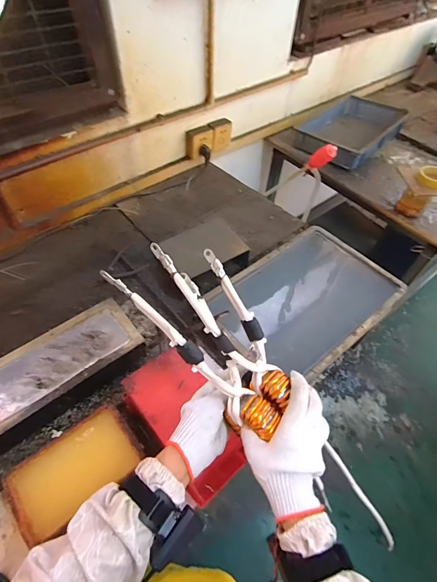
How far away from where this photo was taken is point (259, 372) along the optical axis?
43.8 centimetres

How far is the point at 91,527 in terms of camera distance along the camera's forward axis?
336 millimetres

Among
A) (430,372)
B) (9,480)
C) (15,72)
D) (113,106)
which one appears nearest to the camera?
(9,480)

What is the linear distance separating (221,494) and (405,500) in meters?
0.758

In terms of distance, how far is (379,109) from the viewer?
4.856ft

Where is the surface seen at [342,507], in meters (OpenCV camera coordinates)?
(0.475, 0.832, 1.231)

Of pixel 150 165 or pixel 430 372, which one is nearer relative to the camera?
pixel 150 165

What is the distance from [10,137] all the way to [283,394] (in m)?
0.875

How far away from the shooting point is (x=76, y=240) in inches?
37.37

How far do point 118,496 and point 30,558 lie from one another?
96mm

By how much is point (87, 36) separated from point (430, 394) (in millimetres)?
2133

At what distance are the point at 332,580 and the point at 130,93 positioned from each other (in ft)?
3.558

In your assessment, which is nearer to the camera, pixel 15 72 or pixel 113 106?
pixel 15 72

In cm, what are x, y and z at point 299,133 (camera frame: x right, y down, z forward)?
(32.3, -63.1, 132.1)

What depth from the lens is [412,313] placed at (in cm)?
202.7

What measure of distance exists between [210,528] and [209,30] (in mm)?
1679

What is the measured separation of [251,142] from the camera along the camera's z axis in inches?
52.61

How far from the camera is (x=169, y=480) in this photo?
1.222 feet

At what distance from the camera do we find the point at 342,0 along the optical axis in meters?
1.215

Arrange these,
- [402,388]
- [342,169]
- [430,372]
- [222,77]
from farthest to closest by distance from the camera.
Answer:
1. [430,372]
2. [402,388]
3. [342,169]
4. [222,77]

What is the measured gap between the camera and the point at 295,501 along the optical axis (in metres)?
0.364

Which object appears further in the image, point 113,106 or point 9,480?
point 113,106

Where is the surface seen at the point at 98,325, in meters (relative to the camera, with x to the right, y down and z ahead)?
(-0.254, 0.073, 0.672)
